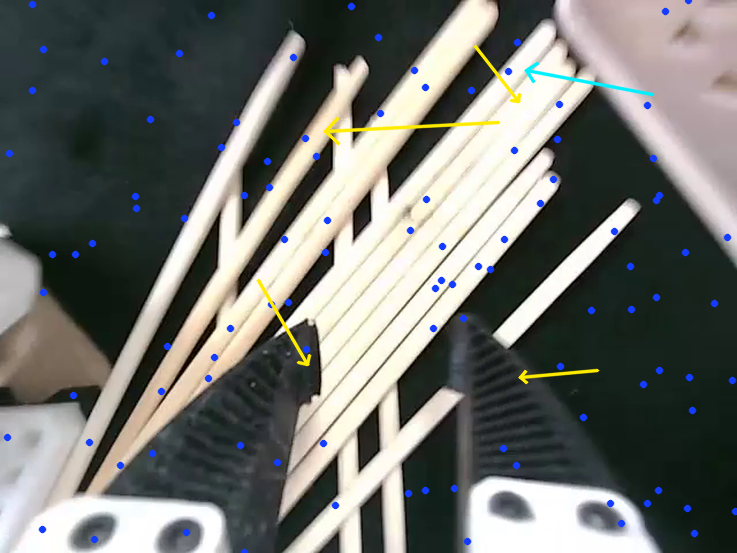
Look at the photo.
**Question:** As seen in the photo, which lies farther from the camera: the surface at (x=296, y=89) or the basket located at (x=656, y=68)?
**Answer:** The surface at (x=296, y=89)

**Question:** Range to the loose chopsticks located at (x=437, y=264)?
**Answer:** About 0.158m

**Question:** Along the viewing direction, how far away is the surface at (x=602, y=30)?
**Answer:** About 0.147m

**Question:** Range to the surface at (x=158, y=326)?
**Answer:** About 0.163m

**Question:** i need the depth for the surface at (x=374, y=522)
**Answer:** About 0.150m

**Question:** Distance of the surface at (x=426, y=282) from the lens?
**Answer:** About 0.157m

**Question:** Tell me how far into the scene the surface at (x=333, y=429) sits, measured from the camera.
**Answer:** About 0.153m

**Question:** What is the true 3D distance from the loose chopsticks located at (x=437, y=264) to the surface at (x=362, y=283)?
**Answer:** About 0.023m

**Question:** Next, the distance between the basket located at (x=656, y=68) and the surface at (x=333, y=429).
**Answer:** About 0.135m

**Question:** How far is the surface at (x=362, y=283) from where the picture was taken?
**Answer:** About 0.159m

